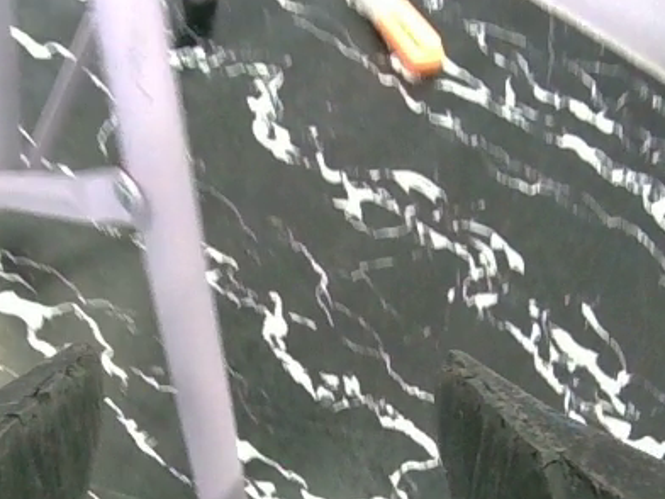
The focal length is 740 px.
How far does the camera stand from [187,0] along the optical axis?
39.1 cm

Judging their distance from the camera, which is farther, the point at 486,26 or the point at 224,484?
the point at 486,26

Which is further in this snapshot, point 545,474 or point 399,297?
point 399,297

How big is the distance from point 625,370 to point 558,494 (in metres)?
0.279

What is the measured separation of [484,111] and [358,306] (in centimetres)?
16.5

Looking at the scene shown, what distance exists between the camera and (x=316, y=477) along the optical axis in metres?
0.269

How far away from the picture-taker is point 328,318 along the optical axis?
312 mm

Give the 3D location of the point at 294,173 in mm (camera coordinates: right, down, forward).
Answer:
(-19, -36, 356)

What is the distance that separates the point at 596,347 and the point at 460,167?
11.4 cm

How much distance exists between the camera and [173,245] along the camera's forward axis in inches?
6.10

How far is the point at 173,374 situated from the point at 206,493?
0.038 meters

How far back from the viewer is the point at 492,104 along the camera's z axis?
432 mm

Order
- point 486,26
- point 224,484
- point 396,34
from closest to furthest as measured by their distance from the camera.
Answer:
point 224,484
point 396,34
point 486,26

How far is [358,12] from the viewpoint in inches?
17.62

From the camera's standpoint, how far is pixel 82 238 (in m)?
0.300

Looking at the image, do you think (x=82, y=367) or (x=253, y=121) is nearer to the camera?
(x=82, y=367)

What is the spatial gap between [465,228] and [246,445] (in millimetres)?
161

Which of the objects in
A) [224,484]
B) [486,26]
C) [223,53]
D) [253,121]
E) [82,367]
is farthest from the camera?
[486,26]

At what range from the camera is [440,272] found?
34.6cm

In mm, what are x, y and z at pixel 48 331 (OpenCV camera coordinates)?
(-108, 31, 271)

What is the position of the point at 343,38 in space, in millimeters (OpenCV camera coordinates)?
(6, -121, 429)

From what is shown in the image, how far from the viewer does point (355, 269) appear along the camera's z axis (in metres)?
0.332

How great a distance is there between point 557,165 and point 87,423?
337mm
